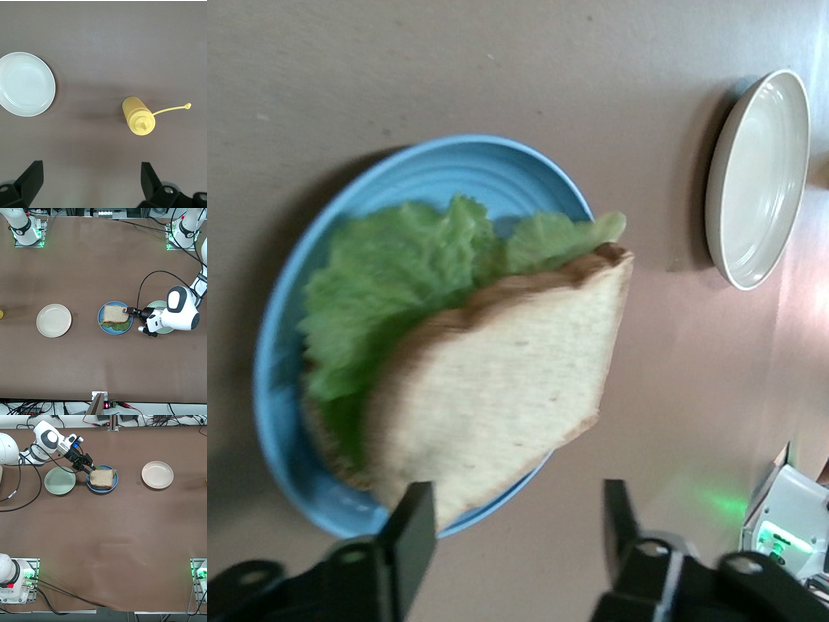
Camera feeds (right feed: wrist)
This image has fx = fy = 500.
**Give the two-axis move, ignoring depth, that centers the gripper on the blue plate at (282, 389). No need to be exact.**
9 cm to the left and 3 cm up.

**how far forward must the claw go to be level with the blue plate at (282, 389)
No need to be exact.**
3 cm in the pointing direction.

